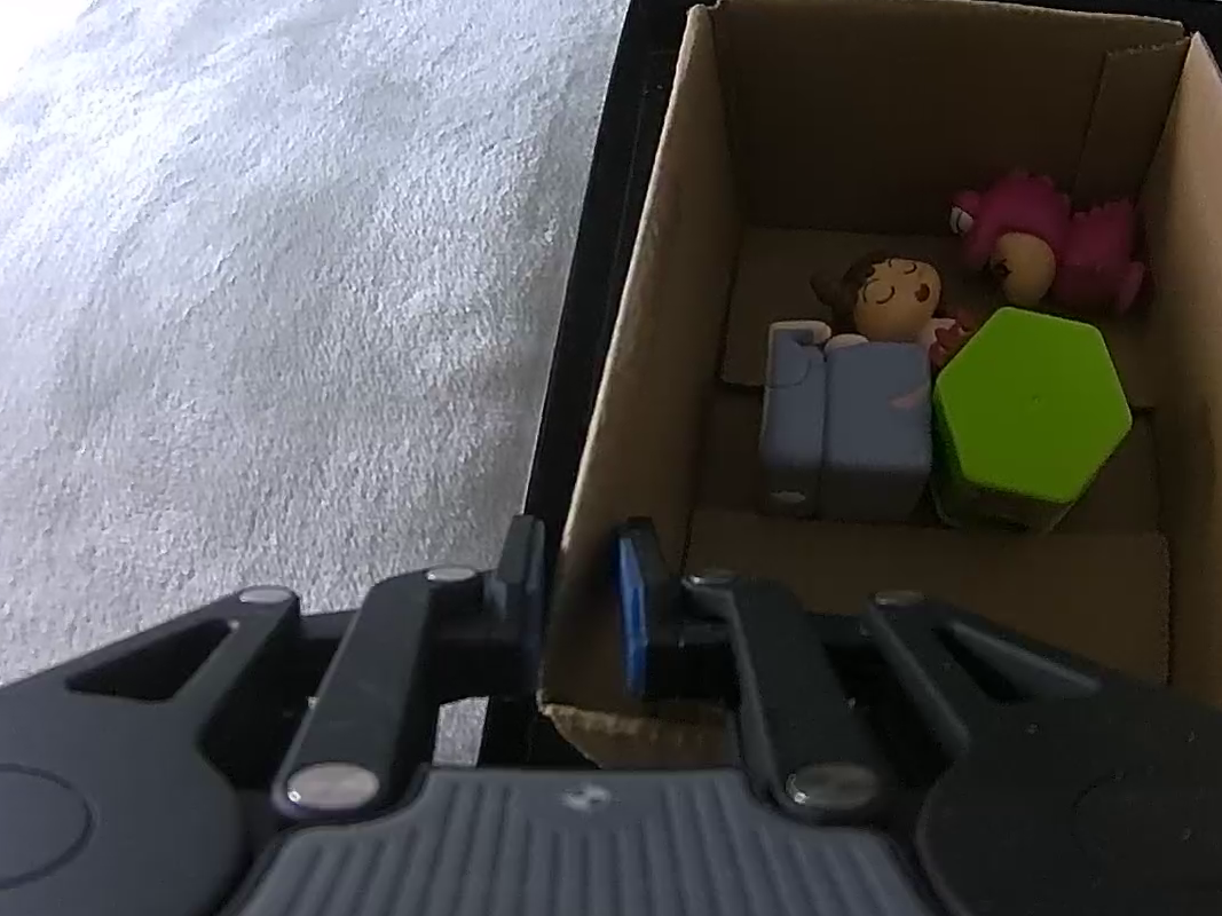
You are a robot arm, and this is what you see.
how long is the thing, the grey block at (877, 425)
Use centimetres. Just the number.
4.5
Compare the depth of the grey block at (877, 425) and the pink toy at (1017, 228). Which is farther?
pink toy
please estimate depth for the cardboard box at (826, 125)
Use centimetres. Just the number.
24.4
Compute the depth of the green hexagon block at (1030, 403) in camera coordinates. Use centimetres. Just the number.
17.8
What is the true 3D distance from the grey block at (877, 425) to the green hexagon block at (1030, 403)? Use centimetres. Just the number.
3.7
